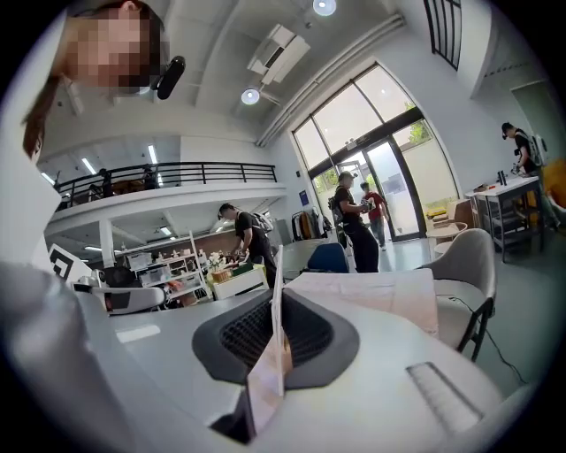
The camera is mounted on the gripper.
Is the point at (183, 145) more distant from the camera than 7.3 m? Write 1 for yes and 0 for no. 0
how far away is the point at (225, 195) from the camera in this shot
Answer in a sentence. That's 3.44 m.
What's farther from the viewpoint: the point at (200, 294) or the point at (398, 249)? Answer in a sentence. The farther one is the point at (200, 294).
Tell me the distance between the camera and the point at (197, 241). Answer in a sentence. That's 6.25 m.
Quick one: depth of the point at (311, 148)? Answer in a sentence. I'd estimate 4.03 m.
